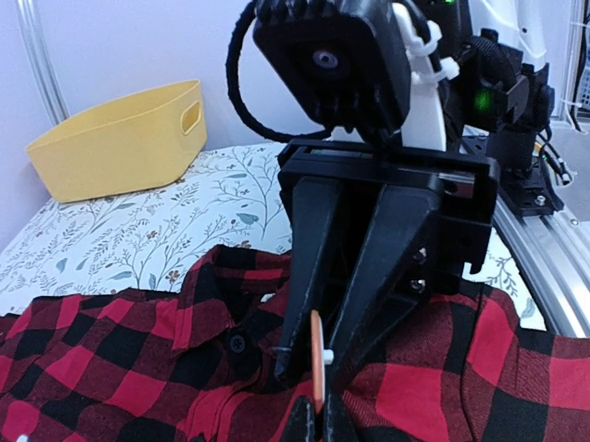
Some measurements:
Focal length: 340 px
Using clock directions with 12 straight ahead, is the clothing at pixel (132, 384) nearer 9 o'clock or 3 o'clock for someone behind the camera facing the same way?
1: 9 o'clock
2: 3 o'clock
1
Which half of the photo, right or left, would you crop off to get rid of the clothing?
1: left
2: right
1
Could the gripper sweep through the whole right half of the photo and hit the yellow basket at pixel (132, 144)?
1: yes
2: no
2
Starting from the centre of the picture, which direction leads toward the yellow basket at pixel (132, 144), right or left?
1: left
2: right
1
